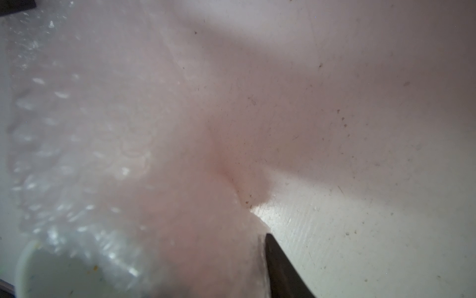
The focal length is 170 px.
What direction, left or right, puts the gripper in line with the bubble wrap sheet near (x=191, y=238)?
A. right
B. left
B. left
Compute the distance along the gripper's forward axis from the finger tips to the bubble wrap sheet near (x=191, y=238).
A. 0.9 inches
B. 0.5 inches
B. 0.5 inches
